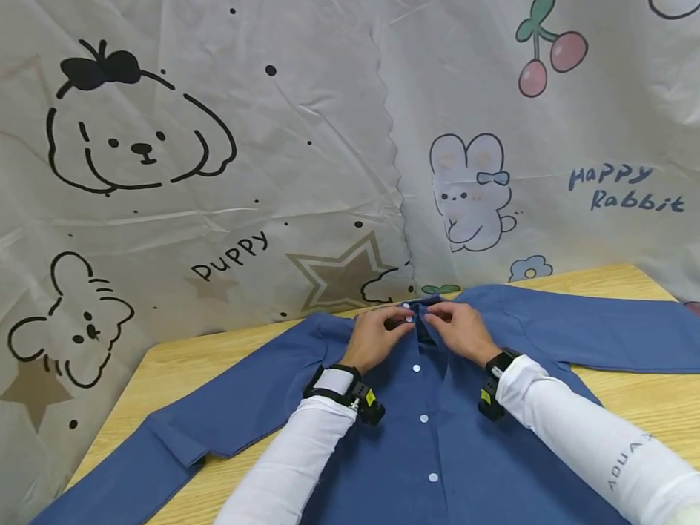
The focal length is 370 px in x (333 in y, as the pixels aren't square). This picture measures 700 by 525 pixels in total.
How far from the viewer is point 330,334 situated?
0.679 meters

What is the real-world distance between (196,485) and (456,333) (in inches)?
16.41

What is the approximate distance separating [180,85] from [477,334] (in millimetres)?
519

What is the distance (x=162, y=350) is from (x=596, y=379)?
777 mm

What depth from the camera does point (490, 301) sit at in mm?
657

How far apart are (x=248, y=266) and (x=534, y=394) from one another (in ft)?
1.677

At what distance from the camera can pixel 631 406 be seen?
46.3 centimetres

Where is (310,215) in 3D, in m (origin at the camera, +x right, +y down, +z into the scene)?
(-0.063, -0.084, 0.617)

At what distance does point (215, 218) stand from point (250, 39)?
278 millimetres

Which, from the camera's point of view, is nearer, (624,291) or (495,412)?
(495,412)

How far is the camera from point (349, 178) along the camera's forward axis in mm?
565

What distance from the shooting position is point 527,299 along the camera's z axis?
65.1 cm

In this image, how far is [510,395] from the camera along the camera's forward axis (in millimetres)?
406

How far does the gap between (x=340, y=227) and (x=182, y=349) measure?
426 mm

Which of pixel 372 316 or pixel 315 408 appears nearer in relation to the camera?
pixel 315 408

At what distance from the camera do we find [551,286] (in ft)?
2.248

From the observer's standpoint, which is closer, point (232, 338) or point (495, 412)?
point (495, 412)

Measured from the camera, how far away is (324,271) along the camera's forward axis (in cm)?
68.8

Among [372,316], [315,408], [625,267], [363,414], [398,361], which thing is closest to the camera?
[315,408]

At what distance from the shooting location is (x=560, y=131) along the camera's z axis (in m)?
0.530

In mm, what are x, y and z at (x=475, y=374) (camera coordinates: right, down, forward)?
(192, 191, 546)

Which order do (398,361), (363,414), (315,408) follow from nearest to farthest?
1. (315,408)
2. (363,414)
3. (398,361)

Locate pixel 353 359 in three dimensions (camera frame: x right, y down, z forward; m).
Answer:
(0.006, 0.145, 0.499)
